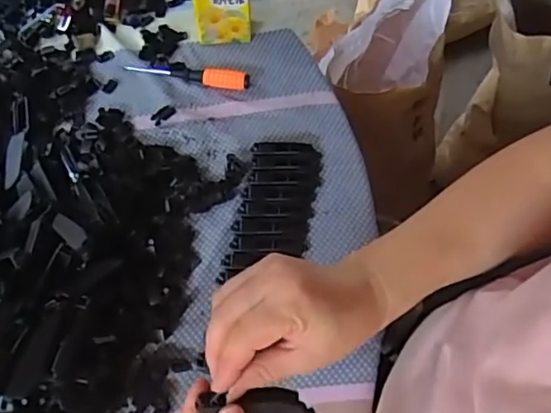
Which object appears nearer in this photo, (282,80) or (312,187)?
(312,187)

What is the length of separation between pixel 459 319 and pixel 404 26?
0.87 meters

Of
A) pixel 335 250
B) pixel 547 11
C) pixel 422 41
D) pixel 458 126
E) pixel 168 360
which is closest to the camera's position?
pixel 168 360

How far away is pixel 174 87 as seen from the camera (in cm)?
67.4

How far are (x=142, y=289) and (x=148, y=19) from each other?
1.220 ft

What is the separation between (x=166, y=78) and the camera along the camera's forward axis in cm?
68.2

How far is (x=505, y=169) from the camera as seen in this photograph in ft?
1.37

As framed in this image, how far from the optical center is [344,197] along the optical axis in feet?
2.04

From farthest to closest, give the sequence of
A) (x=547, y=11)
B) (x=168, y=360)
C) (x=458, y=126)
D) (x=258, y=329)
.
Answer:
1. (x=458, y=126)
2. (x=547, y=11)
3. (x=168, y=360)
4. (x=258, y=329)

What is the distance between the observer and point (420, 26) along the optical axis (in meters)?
1.06

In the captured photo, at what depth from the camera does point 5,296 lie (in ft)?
1.58

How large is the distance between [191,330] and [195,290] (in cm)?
3.8

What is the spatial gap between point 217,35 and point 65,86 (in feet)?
0.65

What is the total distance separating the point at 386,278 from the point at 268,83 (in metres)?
0.37

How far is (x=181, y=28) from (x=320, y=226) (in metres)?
0.33

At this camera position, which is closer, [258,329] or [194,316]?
[258,329]

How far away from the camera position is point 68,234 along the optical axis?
0.53 m

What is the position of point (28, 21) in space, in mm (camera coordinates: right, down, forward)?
(-330, -246, 720)

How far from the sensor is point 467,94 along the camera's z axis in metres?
1.76

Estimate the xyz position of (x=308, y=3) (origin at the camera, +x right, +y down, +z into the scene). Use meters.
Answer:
(0.114, -0.700, 1.909)

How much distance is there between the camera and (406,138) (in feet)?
3.43

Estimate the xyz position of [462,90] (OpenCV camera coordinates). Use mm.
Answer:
(570, -358, 1751)

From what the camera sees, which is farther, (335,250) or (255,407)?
(335,250)
